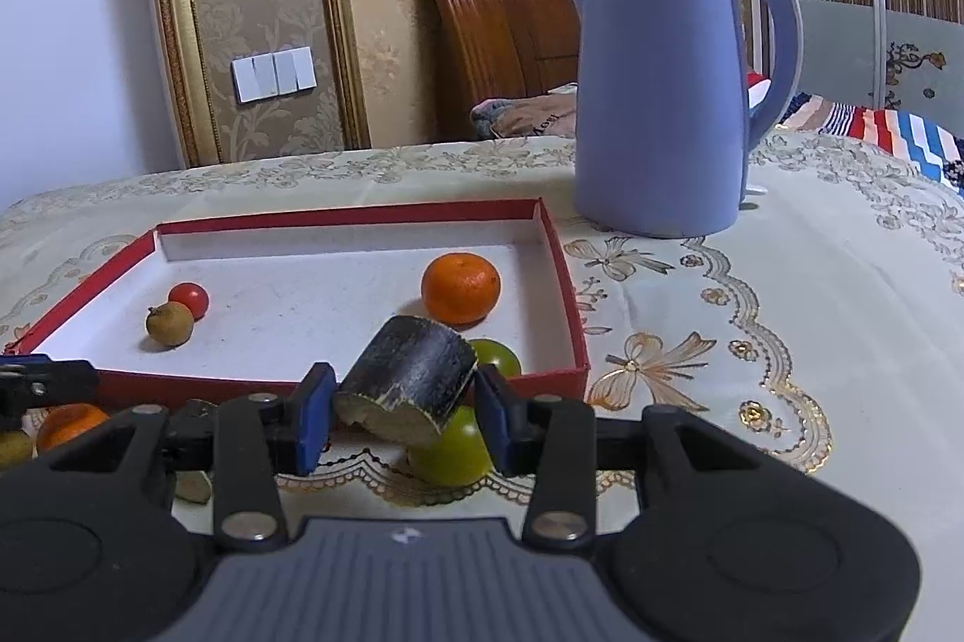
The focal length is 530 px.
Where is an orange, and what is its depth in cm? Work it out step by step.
Location: (460, 287)
Endpoints: (421, 289), (499, 289)
Apparent size = 499 - 421 = 78 px
Physical size ≈ 4.4 cm
Depth = focal length * physical size / apparent size = 530 * 4.4 / 78 = 29.9 cm
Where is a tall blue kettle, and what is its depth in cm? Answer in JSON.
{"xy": [669, 134], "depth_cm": 34.9}
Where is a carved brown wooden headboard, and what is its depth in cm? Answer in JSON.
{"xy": [511, 35], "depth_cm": 129.5}
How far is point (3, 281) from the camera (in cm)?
44.6
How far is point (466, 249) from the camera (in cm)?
38.4
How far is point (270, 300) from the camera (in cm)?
35.1
